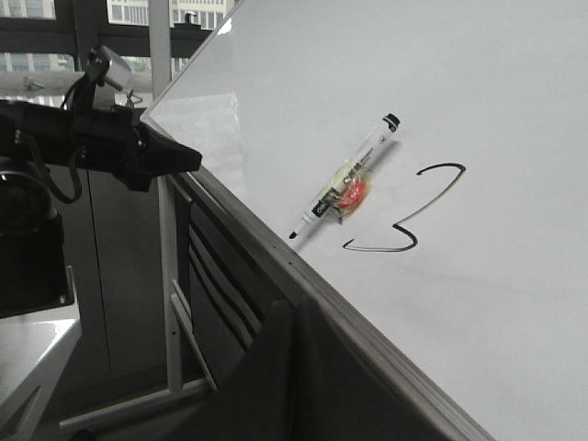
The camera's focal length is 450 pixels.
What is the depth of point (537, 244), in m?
0.27
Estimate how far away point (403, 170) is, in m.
0.38
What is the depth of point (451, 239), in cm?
31.3
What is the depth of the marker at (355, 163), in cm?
38.3
